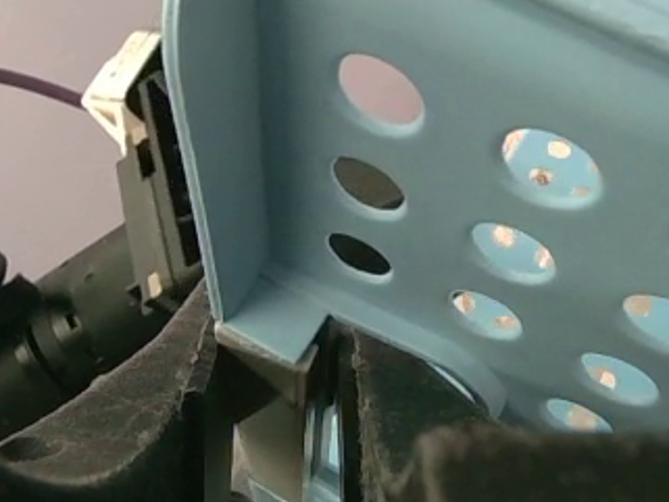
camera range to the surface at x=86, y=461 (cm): 7.1
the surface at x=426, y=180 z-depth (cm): 8.8
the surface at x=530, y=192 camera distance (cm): 8.2
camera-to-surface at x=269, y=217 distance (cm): 11.1
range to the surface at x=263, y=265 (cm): 11.9
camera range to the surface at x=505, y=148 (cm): 8.3
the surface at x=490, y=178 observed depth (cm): 8.3
